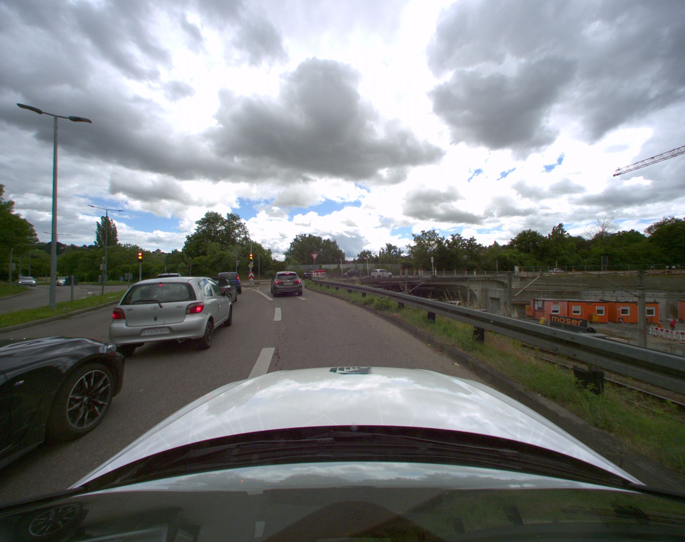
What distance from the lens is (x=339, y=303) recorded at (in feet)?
39.6

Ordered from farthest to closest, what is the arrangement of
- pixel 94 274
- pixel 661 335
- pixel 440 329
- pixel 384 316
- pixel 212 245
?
pixel 94 274 > pixel 212 245 > pixel 661 335 > pixel 384 316 > pixel 440 329

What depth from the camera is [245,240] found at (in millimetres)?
54891

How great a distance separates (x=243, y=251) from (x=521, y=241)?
66.5 metres

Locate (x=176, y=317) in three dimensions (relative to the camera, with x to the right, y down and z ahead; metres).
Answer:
(-3.24, 0.89, 4.87)

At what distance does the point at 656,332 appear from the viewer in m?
27.5

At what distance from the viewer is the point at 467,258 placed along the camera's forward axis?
61.9 metres

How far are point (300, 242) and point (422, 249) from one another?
3760cm

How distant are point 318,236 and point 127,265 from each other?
47161 millimetres

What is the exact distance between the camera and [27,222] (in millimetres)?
21959

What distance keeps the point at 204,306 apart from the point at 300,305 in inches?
246

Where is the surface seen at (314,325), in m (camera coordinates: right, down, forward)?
(-0.92, 1.57, 7.25)

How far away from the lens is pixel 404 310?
901 centimetres

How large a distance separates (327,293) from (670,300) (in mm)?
55546

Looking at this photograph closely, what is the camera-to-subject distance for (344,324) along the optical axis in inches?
283

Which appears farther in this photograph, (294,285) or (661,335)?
(661,335)

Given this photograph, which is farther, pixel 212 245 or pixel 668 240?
pixel 668 240

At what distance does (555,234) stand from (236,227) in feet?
251

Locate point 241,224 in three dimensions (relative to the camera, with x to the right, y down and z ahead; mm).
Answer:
(-22462, -9496, 54554)

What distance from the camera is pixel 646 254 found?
55613 mm

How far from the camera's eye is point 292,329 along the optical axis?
6862mm

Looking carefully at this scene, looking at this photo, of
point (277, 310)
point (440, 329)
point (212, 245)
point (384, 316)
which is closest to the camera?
point (440, 329)

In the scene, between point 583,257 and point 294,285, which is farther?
point 583,257
